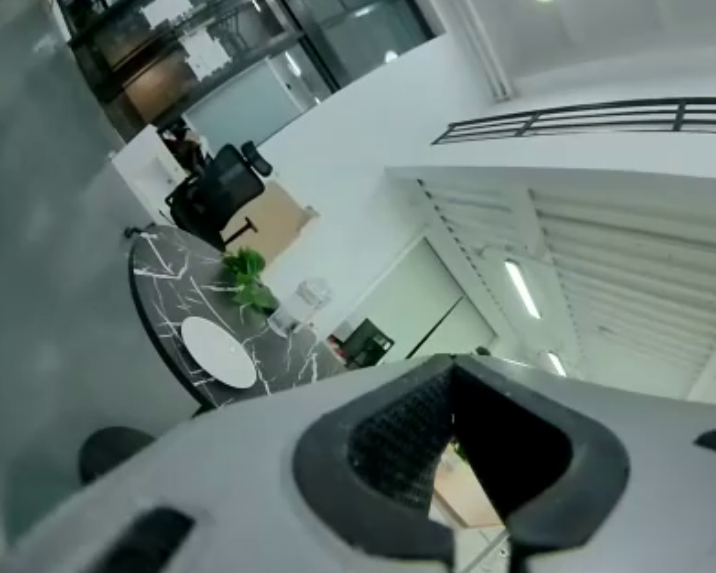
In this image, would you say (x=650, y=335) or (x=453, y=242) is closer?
(x=650, y=335)

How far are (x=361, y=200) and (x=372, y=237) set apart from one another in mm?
534

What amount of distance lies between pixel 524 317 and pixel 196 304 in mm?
5139

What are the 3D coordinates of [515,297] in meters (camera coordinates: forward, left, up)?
(4.146, -2.563, -0.277)

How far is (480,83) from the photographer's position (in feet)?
11.361

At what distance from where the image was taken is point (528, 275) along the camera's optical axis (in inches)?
110.85

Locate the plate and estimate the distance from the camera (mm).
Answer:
[220, 354], 498 mm

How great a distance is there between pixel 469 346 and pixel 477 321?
1.986 ft

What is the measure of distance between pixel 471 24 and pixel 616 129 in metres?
3.051

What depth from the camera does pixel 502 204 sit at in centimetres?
254.3

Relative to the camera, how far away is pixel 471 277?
4.742 m

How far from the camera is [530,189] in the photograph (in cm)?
200.3

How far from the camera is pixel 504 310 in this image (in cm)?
500.6

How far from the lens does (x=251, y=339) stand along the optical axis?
675mm

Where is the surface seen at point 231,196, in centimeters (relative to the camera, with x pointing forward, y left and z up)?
(234.3, 111.3, 71.5)

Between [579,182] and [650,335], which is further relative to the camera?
[650,335]

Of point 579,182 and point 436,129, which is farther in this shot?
point 436,129

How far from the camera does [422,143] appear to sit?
3569mm
